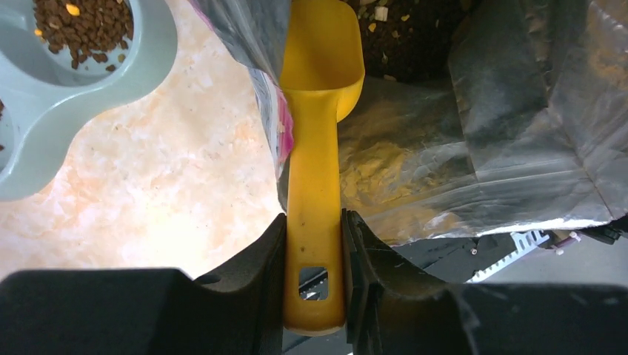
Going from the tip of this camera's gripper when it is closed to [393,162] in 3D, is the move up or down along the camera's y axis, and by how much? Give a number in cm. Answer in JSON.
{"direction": "up", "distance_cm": 2.9}

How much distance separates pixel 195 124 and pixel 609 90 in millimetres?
351

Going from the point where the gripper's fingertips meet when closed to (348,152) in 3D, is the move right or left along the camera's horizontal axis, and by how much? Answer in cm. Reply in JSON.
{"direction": "right", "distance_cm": 2.0}

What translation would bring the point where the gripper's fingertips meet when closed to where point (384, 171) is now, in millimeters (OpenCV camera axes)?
(41, -23, 53)

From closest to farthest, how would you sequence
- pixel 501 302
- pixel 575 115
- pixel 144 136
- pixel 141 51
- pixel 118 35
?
pixel 501 302 → pixel 575 115 → pixel 141 51 → pixel 118 35 → pixel 144 136

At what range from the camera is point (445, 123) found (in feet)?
0.639

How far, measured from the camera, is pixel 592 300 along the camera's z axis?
0.108 ft

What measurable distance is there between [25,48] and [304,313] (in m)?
0.377

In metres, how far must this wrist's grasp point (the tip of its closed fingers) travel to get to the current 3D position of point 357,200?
0.060

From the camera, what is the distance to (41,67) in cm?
30.5

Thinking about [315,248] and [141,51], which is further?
[141,51]

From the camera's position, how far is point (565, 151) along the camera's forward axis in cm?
15.3

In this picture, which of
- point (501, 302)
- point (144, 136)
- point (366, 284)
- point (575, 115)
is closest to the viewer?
point (501, 302)

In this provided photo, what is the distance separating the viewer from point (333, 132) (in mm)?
154

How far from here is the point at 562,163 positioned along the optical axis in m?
0.153

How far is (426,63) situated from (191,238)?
0.328 meters

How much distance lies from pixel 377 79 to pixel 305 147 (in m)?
0.136

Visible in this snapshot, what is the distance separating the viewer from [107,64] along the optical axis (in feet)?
1.084

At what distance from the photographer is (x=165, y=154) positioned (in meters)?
0.366

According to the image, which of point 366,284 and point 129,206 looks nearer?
point 366,284

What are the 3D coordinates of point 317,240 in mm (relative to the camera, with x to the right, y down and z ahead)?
(-1, 24, 121)

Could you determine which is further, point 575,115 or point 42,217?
point 42,217

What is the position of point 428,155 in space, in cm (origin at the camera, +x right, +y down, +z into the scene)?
(6.5, -1.3, 19.1)

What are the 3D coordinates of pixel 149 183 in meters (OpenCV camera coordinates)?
(-0.198, 0.006, 0.370)

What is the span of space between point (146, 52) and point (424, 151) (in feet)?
0.908

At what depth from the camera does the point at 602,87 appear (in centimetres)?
13.5

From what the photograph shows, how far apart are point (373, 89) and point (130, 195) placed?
0.302m
